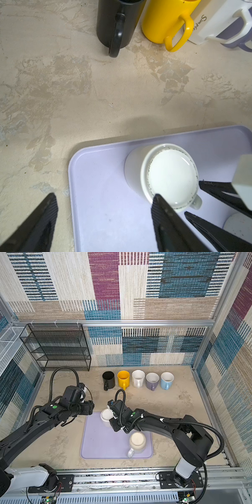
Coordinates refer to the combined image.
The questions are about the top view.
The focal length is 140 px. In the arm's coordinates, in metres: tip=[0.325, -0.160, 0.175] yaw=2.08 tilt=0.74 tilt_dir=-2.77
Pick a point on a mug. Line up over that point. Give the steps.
Mug: pixel (171, 178)
Going straight down, the gripper lands at: (93, 178)
Error right in the image ~ 0.097 m
Error up in the image ~ 0.004 m
Image right, in the arm's axes = (cos(yaw), sin(yaw)) = (cos(2.08), sin(2.08)) = (-0.487, 0.873)
Image up, in the arm's axes = (-sin(yaw), cos(yaw)) = (-0.873, -0.487)
Move = error right * image right + error up * image up = 0.097 * (-0.487, 0.873) + 0.004 * (-0.873, -0.487) = (-0.051, 0.083) m
Target = tip + move = (0.325, -0.160) + (-0.051, 0.083) = (0.274, -0.077) m
Length of the move = sqrt((-0.051)**2 + 0.083**2) = 0.097 m
Lined up before the move (within 0.02 m)? 0.097 >= 0.02, so no
